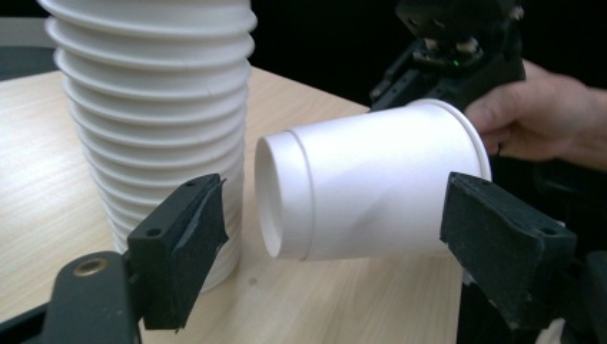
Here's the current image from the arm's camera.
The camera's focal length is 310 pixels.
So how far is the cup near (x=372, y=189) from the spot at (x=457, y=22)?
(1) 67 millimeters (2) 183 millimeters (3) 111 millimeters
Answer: (3) 111 millimeters
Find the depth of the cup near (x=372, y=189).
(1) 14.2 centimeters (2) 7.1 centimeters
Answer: (1) 14.2 centimeters
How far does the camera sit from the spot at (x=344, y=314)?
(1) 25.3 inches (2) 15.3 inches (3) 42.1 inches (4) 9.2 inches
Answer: (4) 9.2 inches
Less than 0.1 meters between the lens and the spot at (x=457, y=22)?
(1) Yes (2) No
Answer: (2) No
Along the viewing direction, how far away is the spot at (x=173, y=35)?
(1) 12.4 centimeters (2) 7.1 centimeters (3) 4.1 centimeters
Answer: (1) 12.4 centimeters
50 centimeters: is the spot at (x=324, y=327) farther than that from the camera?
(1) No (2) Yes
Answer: (1) No
